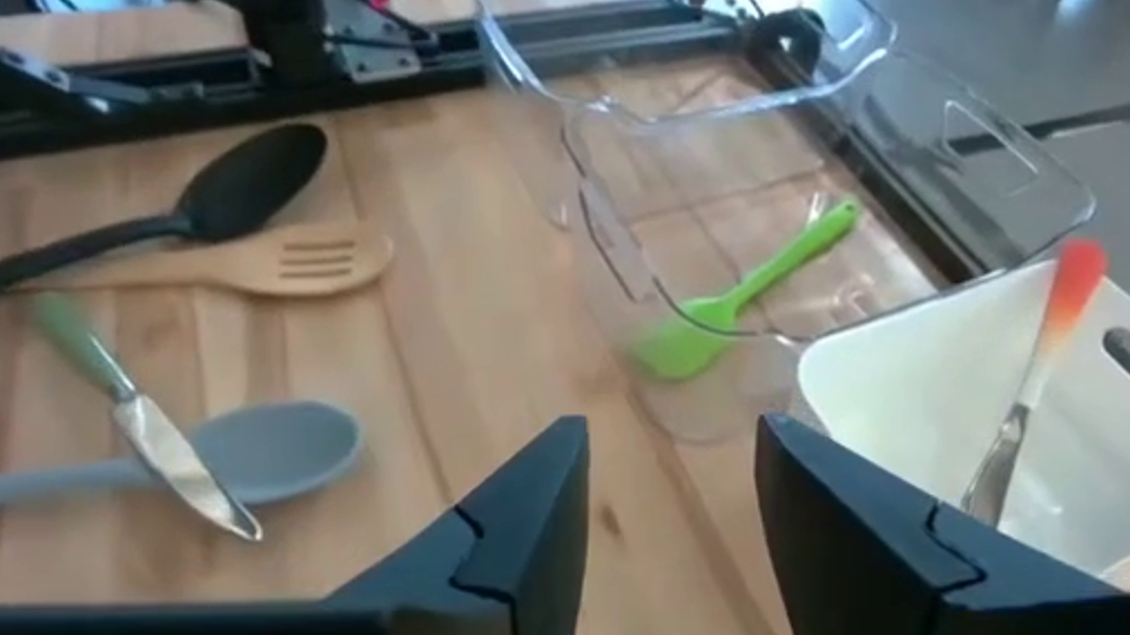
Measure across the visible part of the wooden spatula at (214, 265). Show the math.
Actual span ≈ 19.4 cm
Opposite edges: (42, 277), (391, 254)
Span in pixels = sqrt((391 - 42)^2 + (277 - 254)^2) = 350 px
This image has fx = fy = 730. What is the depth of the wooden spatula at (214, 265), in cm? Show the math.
Depth = focal length * actual span / span in pixels = 730 * 19.4 / 350 = 40.5 cm
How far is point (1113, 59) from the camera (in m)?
2.558
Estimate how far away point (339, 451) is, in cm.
34.1
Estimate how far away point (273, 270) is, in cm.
42.4
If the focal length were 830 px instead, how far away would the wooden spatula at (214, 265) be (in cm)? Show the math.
Depth = focal length * actual span / span in pixels = 830 * 19.4 / 350 = 46.0 cm
